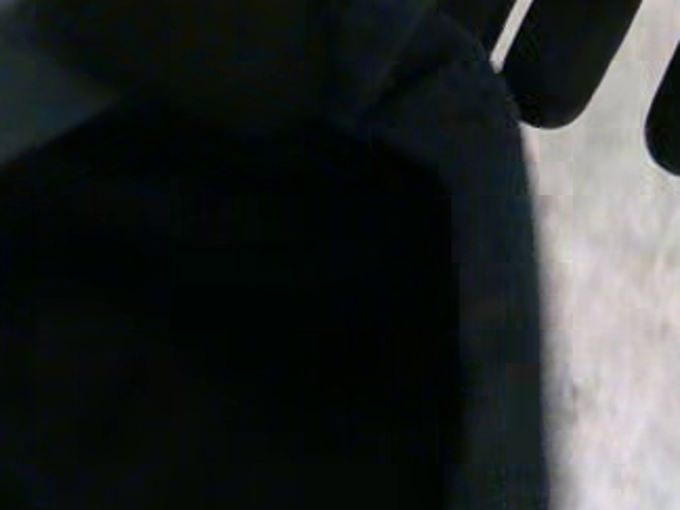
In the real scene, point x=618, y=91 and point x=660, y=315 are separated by 5 inches, point to point.
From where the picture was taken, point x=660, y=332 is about 18 inches away.
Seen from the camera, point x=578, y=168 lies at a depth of 19 inches.
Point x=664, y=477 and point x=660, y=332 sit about 3 inches from each other.
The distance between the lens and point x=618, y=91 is 18 inches.
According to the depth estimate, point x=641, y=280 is 19 inches from the camera.
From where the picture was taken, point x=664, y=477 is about 19 inches away.
